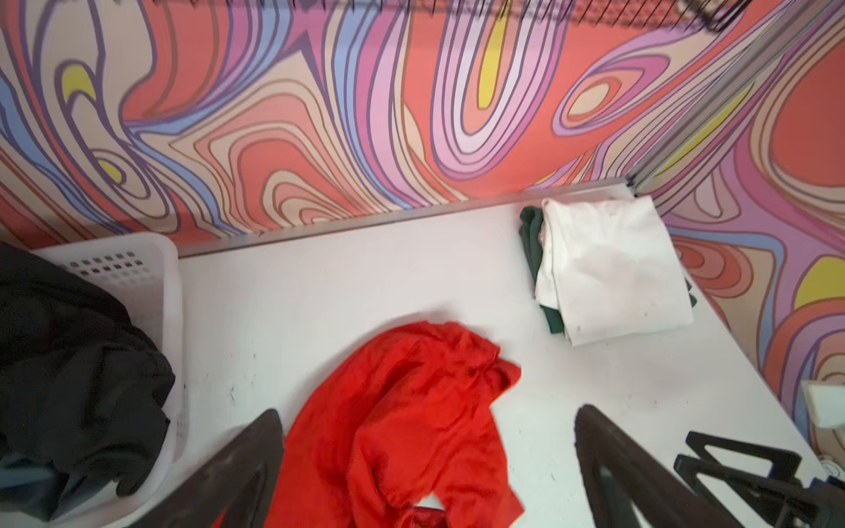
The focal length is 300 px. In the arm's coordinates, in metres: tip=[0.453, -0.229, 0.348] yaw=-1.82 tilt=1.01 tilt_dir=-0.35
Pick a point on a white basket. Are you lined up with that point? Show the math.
White basket: pixel (130, 265)
Where the gripper would land, going straight down: (380, 444)
Offset right in the picture ≈ -0.315 m
Offset up in the picture ≈ 0.177 m
Picture right, in the arm's axes = (cos(yaw), sin(yaw)) = (cos(-1.82), sin(-1.82)) = (-0.247, -0.969)
Picture up, in the arm's axes = (-sin(yaw), cos(yaw)) = (0.969, -0.247)
Move = offset right × picture right + offset up × picture up = -0.315 × (-0.247, -0.969) + 0.177 × (0.969, -0.247) = (0.249, 0.262) m
New position = tip + move = (0.453, -0.229) + (0.249, 0.262) = (0.702, 0.033) m
Distance to move = √(0.249² + 0.262²) = 0.361 m
Lined up (within 0.02 m)? 0.361 ≥ 0.02, so no
